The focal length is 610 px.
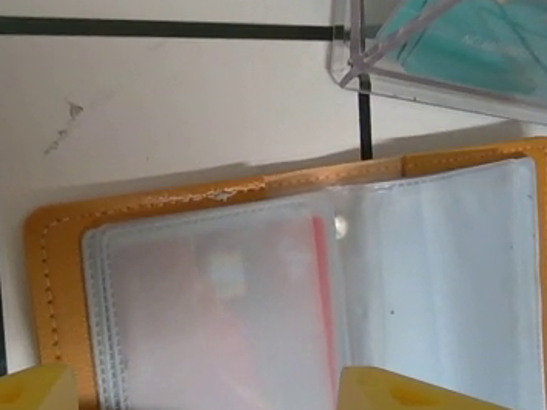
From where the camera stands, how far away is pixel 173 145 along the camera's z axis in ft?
0.46

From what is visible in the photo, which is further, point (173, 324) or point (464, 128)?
point (464, 128)

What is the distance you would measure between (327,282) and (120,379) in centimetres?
5.5

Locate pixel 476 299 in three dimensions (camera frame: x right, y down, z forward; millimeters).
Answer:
(57, 26, 181)

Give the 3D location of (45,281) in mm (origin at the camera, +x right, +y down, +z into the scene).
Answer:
(-48, 16, 126)

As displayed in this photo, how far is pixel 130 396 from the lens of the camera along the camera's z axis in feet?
0.46

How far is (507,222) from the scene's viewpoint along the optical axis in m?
0.19

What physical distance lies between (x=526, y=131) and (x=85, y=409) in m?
0.16

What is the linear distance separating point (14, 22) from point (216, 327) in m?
0.08

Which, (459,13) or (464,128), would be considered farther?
(464,128)

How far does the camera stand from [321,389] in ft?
0.52

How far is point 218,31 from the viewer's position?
14.4 cm

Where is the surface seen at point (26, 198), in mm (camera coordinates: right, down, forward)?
(-52, -1, 124)

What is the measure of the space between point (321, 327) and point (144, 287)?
0.05m

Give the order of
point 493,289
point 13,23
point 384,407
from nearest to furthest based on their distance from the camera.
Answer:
point 384,407, point 13,23, point 493,289

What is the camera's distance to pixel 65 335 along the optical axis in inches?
5.03

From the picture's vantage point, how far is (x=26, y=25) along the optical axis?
12.1 cm

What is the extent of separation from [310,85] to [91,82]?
58mm

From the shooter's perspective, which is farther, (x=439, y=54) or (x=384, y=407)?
(x=439, y=54)

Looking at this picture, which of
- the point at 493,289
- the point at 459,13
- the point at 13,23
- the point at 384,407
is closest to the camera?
the point at 384,407

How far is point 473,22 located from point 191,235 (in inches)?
3.22

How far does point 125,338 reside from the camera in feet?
0.45

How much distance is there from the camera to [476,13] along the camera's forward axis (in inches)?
5.53
